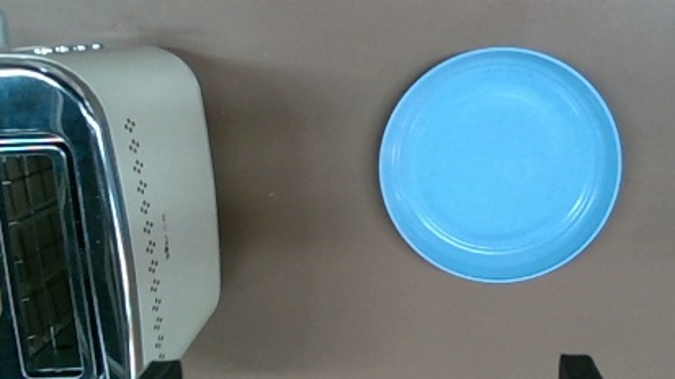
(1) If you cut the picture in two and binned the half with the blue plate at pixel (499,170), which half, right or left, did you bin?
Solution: Right
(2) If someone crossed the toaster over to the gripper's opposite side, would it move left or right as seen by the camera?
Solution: Right
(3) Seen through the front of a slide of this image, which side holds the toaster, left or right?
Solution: Left
